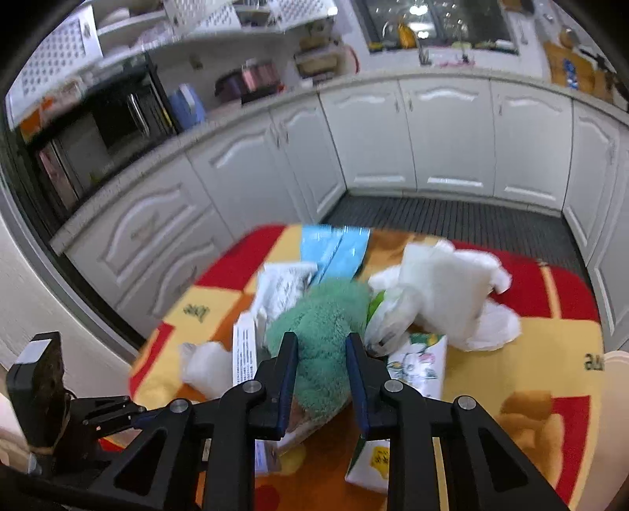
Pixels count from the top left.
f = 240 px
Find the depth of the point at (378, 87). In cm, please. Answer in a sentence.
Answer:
From the lens, the point at (378, 87) is about 89.9 cm away.
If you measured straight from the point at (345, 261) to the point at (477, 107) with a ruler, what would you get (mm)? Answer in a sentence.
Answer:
The estimated distance from the point at (477, 107) to the point at (345, 261) is 1145 mm.
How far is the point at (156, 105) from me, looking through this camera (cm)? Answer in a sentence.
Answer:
The point at (156, 105) has a depth from the camera of 50.0 cm.
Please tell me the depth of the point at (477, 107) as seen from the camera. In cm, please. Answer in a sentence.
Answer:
The point at (477, 107) is at a depth of 72.5 cm.
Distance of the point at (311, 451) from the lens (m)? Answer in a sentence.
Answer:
The distance between the lens and the point at (311, 451) is 0.159 m.
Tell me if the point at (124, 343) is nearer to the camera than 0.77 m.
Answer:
yes
